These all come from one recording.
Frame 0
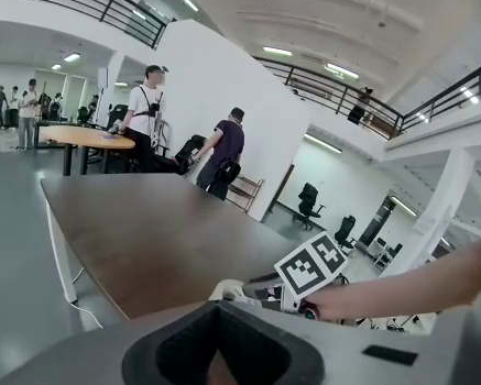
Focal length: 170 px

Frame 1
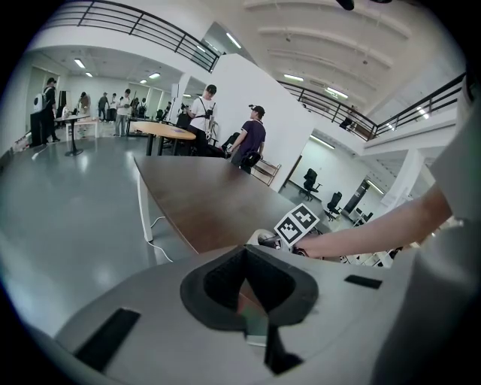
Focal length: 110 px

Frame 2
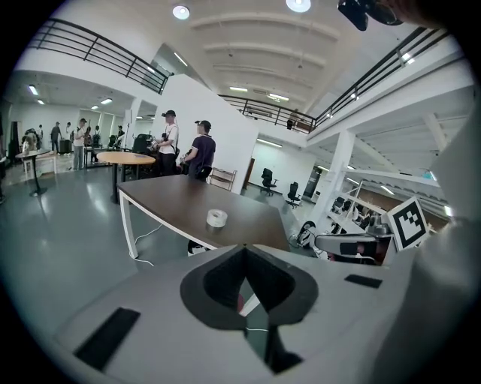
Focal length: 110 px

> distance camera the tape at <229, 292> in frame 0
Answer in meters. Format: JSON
{"result_m": 0.3}
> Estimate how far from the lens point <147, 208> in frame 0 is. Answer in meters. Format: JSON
{"result_m": 0.5}
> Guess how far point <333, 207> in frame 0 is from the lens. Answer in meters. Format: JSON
{"result_m": 5.1}
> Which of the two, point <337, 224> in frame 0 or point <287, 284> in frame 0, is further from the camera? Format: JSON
{"result": "point <337, 224> in frame 0"}
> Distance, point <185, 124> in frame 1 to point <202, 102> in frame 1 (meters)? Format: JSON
{"result_m": 1.1}
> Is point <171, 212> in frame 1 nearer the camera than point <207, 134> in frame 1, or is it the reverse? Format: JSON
{"result": "point <171, 212> in frame 1"}
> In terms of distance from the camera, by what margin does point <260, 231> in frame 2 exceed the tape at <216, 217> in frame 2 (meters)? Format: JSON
{"result_m": 0.1}
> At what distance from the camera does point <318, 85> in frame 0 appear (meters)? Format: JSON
{"result_m": 4.2}
